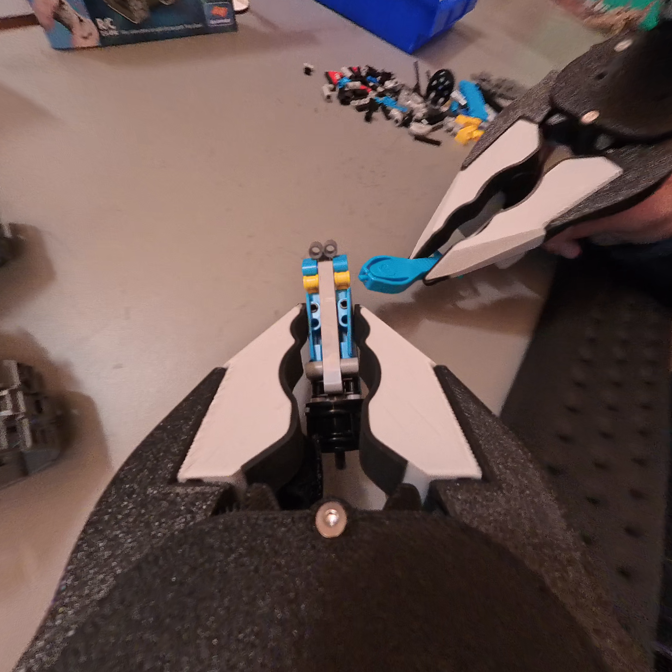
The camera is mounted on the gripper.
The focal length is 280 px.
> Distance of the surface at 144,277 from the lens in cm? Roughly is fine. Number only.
17
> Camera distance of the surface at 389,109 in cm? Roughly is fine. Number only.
31
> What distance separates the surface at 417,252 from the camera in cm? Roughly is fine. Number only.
18
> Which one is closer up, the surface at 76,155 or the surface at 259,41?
surface at 76,155
